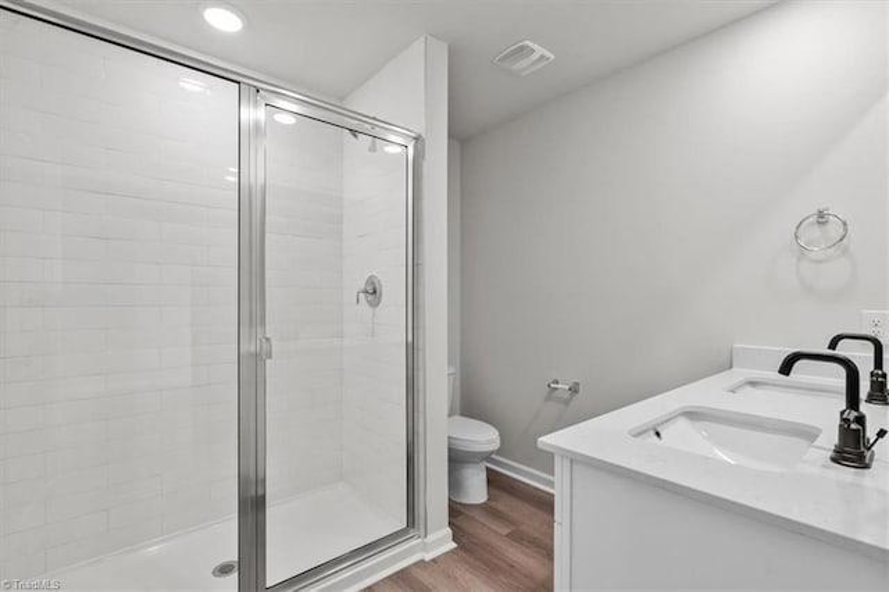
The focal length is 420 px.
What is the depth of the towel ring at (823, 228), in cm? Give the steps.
Opposite edges: (793, 232), (849, 232)
Actual size ≈ 21.3 cm
Size in pixels = 849 - 793 = 56 px
Distance = focal length × actual size / size in pixels = 420 × 21.3 / 56 = 159.8 cm
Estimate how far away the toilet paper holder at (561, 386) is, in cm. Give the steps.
Opposite edges: (547, 384), (580, 388)
Actual size ≈ 19.7 cm
Size in pixels = √((580 - 547)² + (388 - 384)²) = 33 px
Distance = focal length × actual size / size in pixels = 420 × 19.7 / 33 = 250.7 cm
